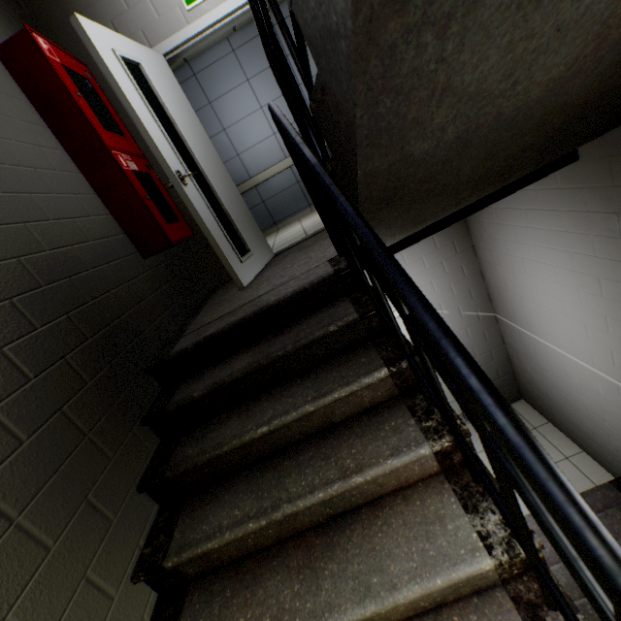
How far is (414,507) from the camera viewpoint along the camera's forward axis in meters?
1.17

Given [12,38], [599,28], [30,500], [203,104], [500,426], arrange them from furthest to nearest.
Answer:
[203,104] → [12,38] → [30,500] → [599,28] → [500,426]

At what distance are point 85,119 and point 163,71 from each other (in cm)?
96

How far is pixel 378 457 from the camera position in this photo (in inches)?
47.9

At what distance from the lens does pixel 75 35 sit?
2795mm

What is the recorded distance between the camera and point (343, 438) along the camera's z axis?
4.57 ft

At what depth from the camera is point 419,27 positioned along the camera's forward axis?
20.8 inches

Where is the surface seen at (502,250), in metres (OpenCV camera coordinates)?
(1.97, -0.61, 3.19)

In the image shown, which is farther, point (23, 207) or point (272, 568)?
point (23, 207)

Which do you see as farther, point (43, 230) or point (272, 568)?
point (43, 230)

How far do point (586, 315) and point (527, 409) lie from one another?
242cm

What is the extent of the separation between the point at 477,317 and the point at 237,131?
539 centimetres

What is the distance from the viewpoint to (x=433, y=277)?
3.81m

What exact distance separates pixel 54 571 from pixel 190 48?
3886mm

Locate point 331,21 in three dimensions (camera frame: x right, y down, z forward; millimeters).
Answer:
(36, -502, 540)

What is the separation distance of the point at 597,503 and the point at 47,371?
4.56m

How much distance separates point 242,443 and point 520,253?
297cm

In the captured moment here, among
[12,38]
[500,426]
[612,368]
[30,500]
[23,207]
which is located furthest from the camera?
[612,368]

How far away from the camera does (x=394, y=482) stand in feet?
4.08

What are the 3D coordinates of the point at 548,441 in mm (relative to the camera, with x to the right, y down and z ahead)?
(2959, 1633, 3857)

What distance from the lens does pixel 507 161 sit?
1.33 metres

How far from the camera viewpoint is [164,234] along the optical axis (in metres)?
2.54
